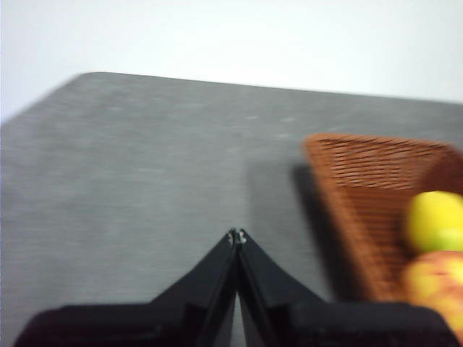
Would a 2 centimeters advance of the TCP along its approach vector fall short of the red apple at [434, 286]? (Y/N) Y
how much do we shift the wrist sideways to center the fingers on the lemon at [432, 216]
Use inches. About 6.5 inches to the right, I think.
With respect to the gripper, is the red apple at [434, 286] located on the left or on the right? Right for the red apple at [434, 286].
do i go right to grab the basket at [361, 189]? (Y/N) Y
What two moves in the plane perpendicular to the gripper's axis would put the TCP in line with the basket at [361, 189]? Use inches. It's 5.8 inches to the right and 3.3 inches down.
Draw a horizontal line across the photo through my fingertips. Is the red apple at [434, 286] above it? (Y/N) N.
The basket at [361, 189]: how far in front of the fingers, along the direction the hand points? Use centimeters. Approximately 24.7 centimeters.
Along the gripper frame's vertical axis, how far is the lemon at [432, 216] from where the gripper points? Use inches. The up/down offset of the lemon at [432, 216] from the tool axis, in the tool frame, is 2.3 inches down.
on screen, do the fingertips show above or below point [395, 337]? The fingertips appear above point [395, 337] in the frame.
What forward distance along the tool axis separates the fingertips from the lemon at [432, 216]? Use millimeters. Something like 132 millimeters.
